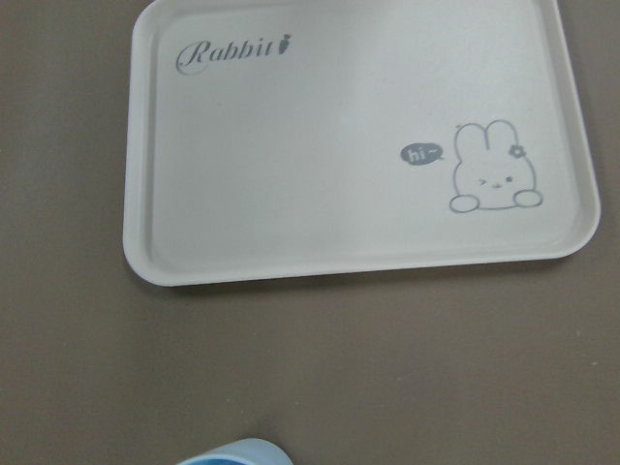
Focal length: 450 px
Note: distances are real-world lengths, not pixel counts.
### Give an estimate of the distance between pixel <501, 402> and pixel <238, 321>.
About 17 centimetres.

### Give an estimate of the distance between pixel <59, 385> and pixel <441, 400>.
About 24 centimetres.

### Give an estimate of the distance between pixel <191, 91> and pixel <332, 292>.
About 18 centimetres.

